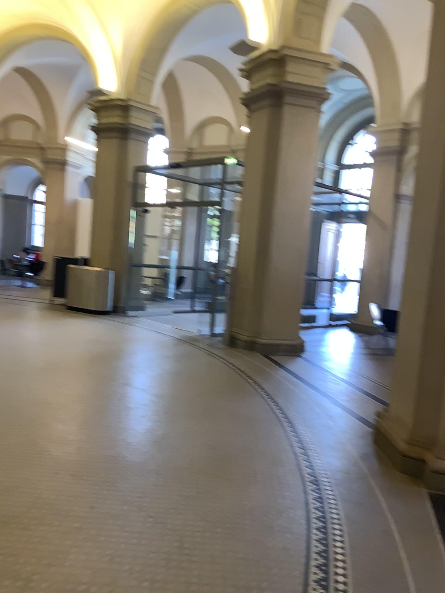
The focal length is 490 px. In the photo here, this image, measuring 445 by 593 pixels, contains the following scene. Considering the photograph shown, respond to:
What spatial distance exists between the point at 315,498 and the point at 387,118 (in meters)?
3.11

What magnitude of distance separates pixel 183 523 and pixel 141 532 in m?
0.25

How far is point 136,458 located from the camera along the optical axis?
354 centimetres

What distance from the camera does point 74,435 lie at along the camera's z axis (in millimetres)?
3852

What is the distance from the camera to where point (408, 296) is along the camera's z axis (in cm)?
374

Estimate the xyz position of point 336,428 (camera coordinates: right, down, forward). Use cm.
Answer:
(103, 125, 445)

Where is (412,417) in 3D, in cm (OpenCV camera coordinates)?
(146, 97, 376)

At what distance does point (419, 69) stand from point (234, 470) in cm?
345

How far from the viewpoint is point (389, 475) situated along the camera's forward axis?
3.60 meters

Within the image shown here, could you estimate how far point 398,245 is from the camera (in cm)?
409

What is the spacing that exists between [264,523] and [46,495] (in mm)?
1297

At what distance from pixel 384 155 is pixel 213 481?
3.04 meters

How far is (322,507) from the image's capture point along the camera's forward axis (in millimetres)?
3074

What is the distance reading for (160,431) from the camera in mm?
4098

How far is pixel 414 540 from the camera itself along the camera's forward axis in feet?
9.18

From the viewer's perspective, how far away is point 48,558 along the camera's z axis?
237 centimetres

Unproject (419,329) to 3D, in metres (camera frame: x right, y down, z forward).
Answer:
(1.45, 0.29, 3.62)
